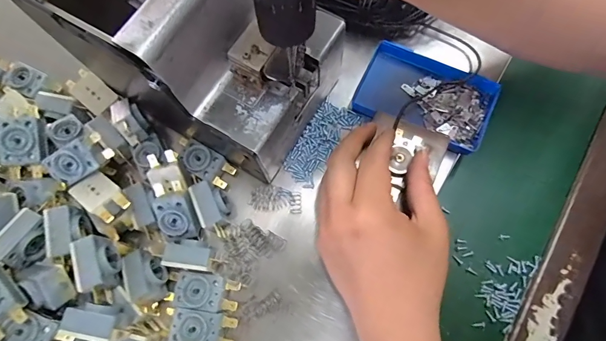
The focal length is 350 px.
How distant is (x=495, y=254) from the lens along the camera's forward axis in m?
0.301

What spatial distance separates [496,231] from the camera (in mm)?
307

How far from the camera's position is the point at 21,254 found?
0.246 m

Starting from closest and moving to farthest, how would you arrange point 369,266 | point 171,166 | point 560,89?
point 369,266 < point 171,166 < point 560,89

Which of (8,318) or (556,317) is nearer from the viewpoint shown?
(8,318)

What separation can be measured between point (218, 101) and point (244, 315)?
0.163 meters

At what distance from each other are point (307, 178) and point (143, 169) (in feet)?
0.469

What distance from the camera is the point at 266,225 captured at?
0.957 feet

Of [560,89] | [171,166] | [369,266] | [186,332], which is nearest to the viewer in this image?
[369,266]

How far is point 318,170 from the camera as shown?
1.005 ft

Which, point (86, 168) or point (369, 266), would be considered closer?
point (369, 266)

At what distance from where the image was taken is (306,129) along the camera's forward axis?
0.315 meters

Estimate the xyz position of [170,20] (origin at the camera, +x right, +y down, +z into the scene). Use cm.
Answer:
(-7.2, -8.1, 18.8)

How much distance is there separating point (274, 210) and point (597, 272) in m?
0.280

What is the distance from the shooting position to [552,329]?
283 millimetres

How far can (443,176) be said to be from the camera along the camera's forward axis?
318mm

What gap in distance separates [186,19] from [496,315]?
31.7 centimetres

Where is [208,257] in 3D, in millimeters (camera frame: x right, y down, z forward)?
(-72, 66, 265)

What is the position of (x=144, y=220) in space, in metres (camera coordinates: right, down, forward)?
(-0.126, 0.040, 0.277)

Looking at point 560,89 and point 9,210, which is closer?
point 9,210

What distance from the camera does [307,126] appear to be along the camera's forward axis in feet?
1.035

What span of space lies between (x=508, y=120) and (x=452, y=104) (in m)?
0.067
